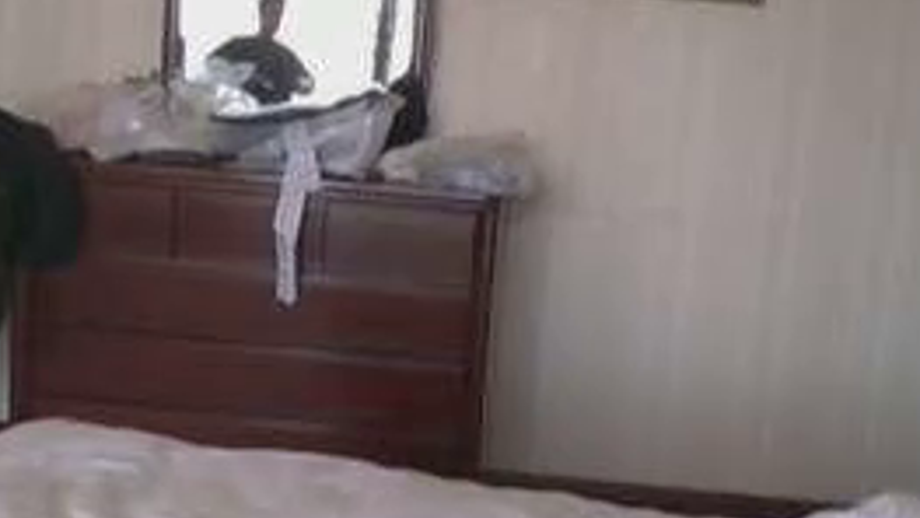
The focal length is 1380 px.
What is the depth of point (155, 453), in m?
1.789
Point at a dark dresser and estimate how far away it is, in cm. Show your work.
Position in the image: (162, 330)
Endpoints: (23, 279), (485, 337)
Size in the image = sqrt((485 - 23)**2 + (337 - 279)**2) = 466 px
Actual size ~ 113.5 cm
Distance from the camera = focal length * actual size / size in the image = 1380 * 113.5 / 466 = 336.1 cm
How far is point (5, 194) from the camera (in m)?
3.179
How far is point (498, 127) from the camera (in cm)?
366.6
